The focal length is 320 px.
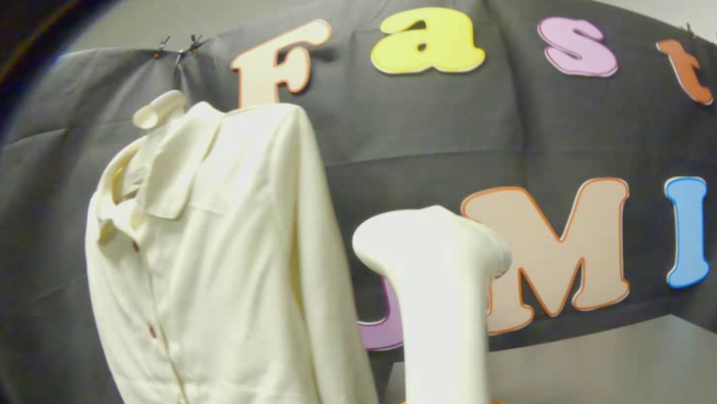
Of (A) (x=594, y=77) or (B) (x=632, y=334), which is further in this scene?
(A) (x=594, y=77)

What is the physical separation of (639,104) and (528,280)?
554mm

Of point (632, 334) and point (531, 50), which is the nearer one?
point (632, 334)

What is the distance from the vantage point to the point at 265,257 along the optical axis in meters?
0.24

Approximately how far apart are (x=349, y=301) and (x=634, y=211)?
614 millimetres

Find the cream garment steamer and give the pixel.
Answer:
(442, 369)

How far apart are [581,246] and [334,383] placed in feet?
1.78

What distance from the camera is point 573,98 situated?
0.54 m

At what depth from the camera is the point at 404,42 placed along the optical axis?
0.63 m

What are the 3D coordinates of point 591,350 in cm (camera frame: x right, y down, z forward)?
(33.2, 24.0, 32.4)

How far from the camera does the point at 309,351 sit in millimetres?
235

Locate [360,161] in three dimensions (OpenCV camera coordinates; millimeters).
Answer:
(1, -87, 610)

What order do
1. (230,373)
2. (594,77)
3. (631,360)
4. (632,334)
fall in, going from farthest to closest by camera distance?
(594,77), (632,334), (631,360), (230,373)

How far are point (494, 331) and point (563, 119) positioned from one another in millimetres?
518

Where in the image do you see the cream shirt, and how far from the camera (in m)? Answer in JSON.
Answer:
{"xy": [226, 300], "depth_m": 0.242}

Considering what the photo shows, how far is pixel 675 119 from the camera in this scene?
0.47m

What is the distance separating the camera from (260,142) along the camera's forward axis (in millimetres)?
277

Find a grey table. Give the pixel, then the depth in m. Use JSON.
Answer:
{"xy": [636, 388], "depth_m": 0.194}

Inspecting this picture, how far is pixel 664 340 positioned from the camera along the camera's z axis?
26.6 centimetres

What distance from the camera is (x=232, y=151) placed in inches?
11.05
